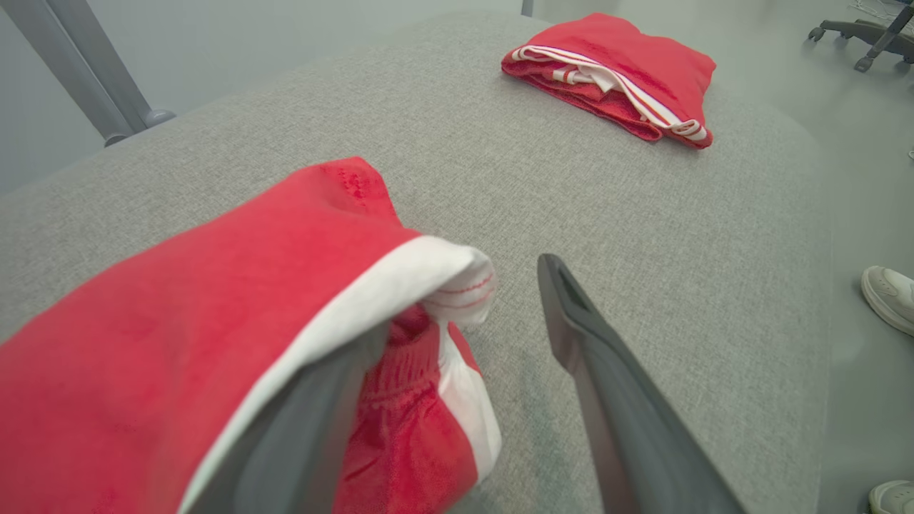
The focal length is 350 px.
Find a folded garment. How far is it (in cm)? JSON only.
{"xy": [628, 65], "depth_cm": 26.3}
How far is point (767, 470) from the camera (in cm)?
14.0
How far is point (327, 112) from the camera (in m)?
0.245
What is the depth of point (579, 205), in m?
0.210
